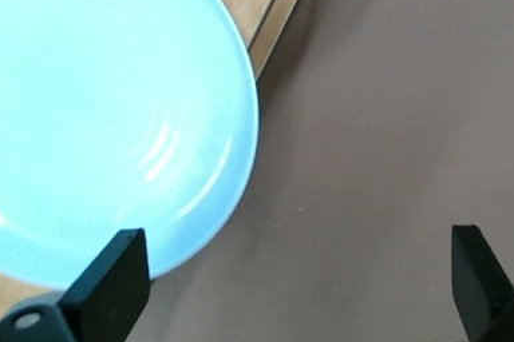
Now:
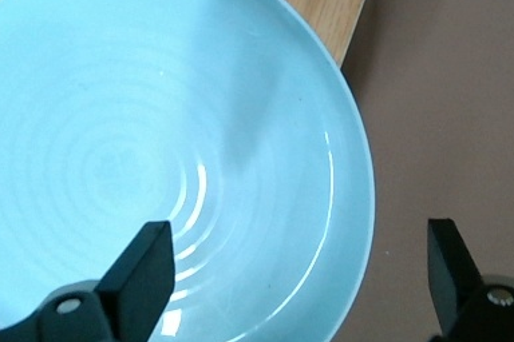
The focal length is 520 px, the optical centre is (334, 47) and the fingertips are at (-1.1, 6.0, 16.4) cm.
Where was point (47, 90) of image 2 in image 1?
[35, 27]
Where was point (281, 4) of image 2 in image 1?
out of view
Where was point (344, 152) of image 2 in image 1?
[239, 98]
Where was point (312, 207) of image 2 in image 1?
[218, 140]
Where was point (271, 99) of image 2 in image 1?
[196, 54]
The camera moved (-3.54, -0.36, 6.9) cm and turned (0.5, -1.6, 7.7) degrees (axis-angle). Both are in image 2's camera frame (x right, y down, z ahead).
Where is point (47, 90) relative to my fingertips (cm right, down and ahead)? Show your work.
In image 1: (35, 27)
Lens distortion: small
Without the rotation = (35, 27) rotated by (-0.5, 1.6, -7.7) degrees = (54, 70)
Disparity in y = 70 − 90 = -20 px
Pixels from centre = 70 − 47 = 23 px
Depth = (focal length × move down − pixels from centre × move ahead) ÷ disparity = (520 × (-0.36) − 23 × 6.9) ÷ (-20) = (-187.2 − 158.7) ÷ (-20) = -345.9 ÷ (-20) = 17.3 cm
Right of the camera = (x − centre x) × depth ÷ focal length = (47 − 334) × 17.3 ÷ 520 = -9.5 cm
Down from the camera = (y − centre y) × depth ÷ focal length = (90 − 47) × 17.3 ÷ 520 = 1.4 cm
From the fingertips = (right, down, depth) − fingertips = (-9.5, 1.4, 17.3) − (-1.1, 6.0, 16.4) = (-8.4, -4.6, 0.9) cm
Would the fingertips close on that exact spot? no
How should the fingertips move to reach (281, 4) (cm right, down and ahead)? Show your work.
In image 1: out of view, so can't triangulate
Depth by eye ≈ 15.6 cm
Right of the camera = (x − centre x) × depth ÷ focal length = (281 − 334) × 15.6 ÷ 520 = -1.6 cm
Down from the camera = (y − centre y) × depth ÷ focal length = (4 − 47) × 15.6 ÷ 520 = -1.3 cm
From the fingertips = (right, down, depth) − fingertips = (-1.6, -1.3, 15.6) − (-1.1, 6.0, 16.4) = (-0.5, -7.3, -0.8) cm
Would the fingertips close on that exact spot? no
